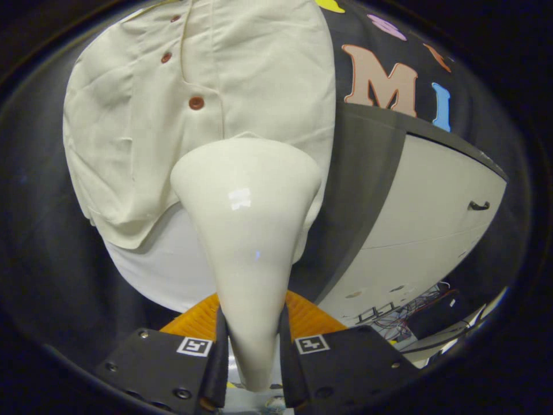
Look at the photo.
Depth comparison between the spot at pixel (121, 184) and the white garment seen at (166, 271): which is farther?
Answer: The white garment seen at (166, 271), I'd say.
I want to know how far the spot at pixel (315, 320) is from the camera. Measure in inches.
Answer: Close to 3.4 inches.
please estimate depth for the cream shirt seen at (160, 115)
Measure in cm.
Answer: Close to 12.5 centimetres.
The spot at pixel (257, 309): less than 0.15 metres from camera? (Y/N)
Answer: Y
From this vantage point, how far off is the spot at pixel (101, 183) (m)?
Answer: The spot at pixel (101, 183) sits about 0.153 metres away.
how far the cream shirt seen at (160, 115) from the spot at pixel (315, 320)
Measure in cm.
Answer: They're about 22.0 centimetres apart.
